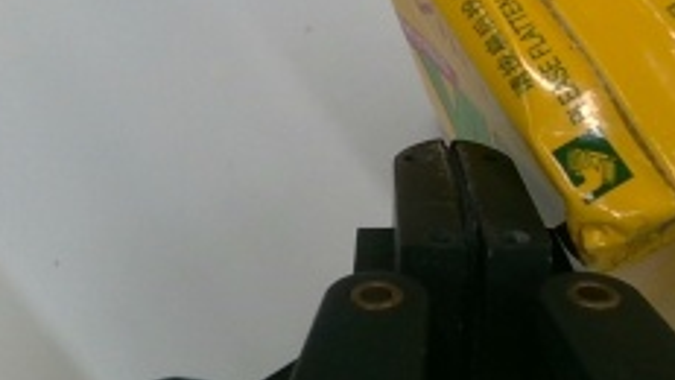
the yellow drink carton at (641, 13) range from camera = 3.6 inches.
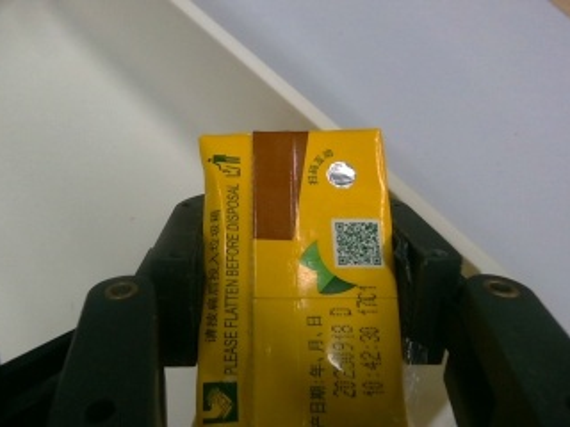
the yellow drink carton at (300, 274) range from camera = 3.3 inches.
